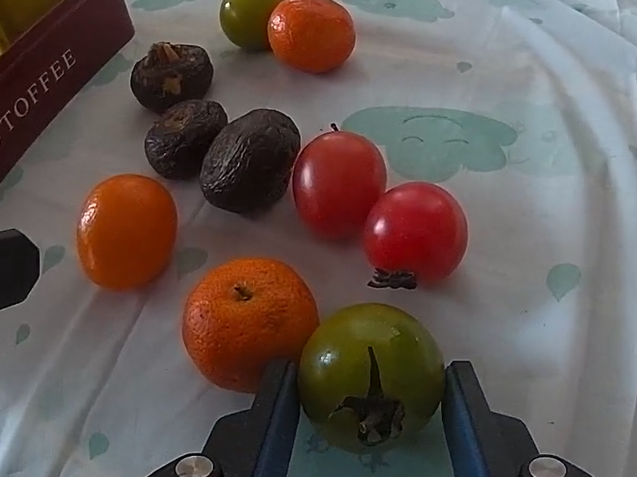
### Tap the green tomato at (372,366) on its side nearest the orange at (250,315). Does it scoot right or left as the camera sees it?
right

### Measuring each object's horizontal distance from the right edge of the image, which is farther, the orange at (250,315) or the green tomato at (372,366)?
the orange

